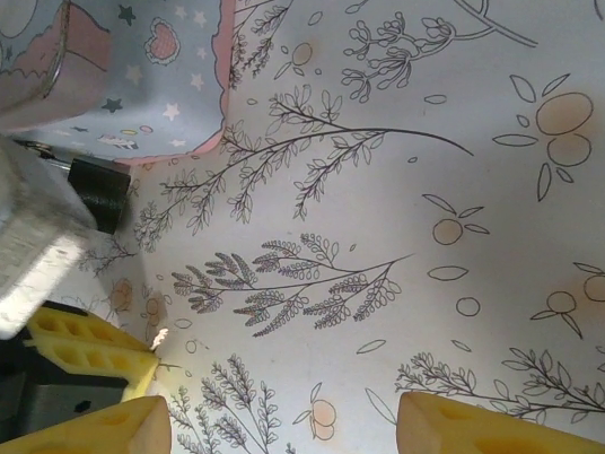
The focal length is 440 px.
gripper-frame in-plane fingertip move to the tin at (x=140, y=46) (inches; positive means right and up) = (-1.9, 2.8)
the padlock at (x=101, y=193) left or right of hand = left
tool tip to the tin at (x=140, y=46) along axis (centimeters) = 10.0
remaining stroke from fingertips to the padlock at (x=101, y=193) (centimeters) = 13.7
